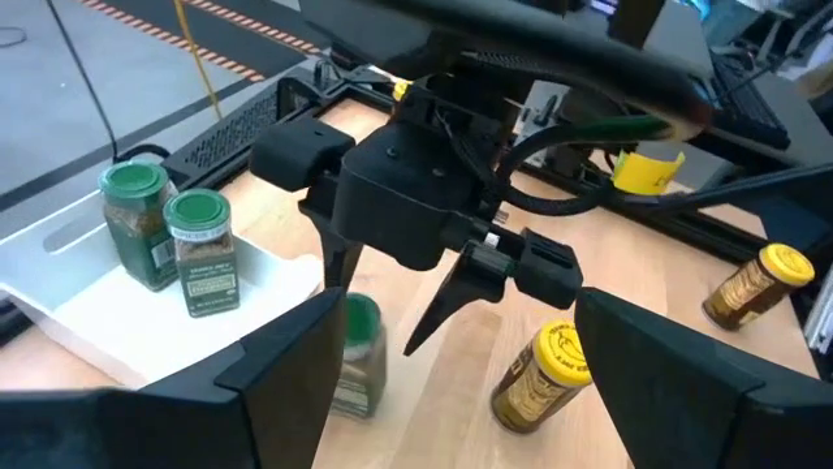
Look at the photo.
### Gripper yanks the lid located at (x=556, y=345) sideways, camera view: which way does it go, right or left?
left

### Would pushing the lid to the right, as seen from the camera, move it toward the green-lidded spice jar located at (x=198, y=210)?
no

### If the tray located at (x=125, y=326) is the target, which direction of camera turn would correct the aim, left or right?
left

